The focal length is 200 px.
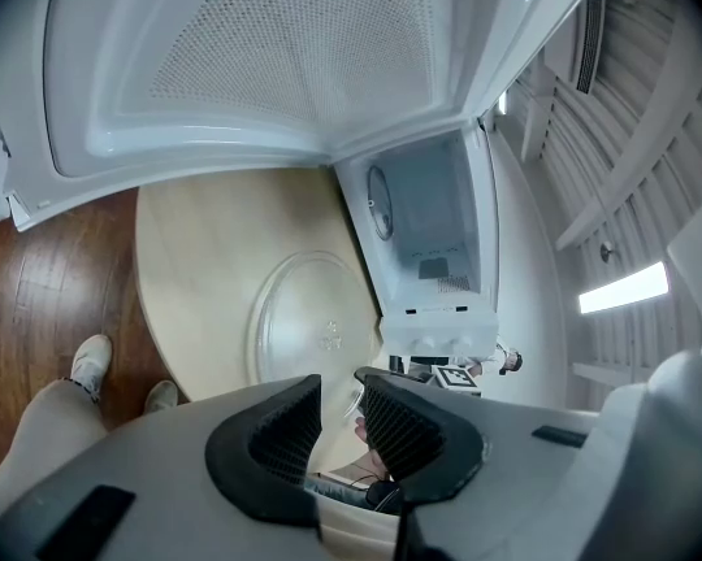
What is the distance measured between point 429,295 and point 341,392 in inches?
10.20

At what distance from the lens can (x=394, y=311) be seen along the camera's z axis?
0.43 m

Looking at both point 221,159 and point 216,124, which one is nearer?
point 216,124

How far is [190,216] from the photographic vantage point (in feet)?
0.42

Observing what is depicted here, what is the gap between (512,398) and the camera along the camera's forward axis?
211.0 cm

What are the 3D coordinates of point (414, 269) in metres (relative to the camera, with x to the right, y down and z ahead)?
(0.166, -0.029, 0.506)

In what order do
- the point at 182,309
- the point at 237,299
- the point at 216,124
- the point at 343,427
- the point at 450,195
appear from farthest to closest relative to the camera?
the point at 450,195 → the point at 343,427 → the point at 237,299 → the point at 182,309 → the point at 216,124

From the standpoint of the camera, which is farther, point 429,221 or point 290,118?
point 429,221

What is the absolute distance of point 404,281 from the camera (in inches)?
18.65

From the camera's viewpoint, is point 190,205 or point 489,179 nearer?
point 190,205

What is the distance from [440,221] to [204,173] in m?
0.56

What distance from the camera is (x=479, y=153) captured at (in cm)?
22.5

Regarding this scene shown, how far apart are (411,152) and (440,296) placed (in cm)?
37.5

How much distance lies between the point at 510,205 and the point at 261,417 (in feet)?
12.65

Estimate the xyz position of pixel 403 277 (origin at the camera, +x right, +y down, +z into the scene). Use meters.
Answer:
(0.132, -0.008, 0.486)

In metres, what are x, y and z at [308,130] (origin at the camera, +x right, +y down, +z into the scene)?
(-0.041, -0.150, 0.166)

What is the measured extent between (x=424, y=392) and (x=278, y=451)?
0.07 m

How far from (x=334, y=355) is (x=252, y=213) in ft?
0.75

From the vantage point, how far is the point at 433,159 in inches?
17.66

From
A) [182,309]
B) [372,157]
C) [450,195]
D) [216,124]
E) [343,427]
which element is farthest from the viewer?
[450,195]

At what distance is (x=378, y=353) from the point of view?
46.3 cm

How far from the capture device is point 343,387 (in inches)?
12.19

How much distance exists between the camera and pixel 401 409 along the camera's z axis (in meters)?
0.08
